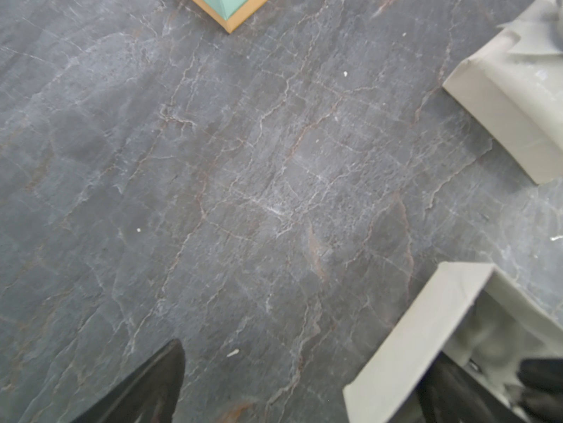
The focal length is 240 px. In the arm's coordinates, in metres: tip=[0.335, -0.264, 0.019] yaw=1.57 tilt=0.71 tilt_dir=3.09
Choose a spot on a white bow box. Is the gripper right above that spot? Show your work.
White bow box: pixel (516, 91)
Spot straight below the gripper: (298, 337)
Offset right in the picture ~ 0.106 m
Offset up in the picture ~ 0.108 m
Picture right, in the arm's axes = (cos(yaw), sin(yaw)) = (cos(1.57), sin(1.57)) = (0.001, 1.000)
Picture up, in the arm's axes = (-sin(yaw), cos(yaw)) = (-1.000, 0.001)
Move = offset right * picture right + offset up * picture up = 0.106 * (0.001, 1.000) + 0.108 * (-1.000, 0.001) = (-0.108, 0.106) m
New position = tip + move = (0.335, -0.264) + (-0.108, 0.106) = (0.227, -0.158) m
Distance to move = sqrt((-0.108)**2 + 0.106**2) = 0.151 m
Lined up (within 0.02 m)? 0.151 >= 0.02, so no
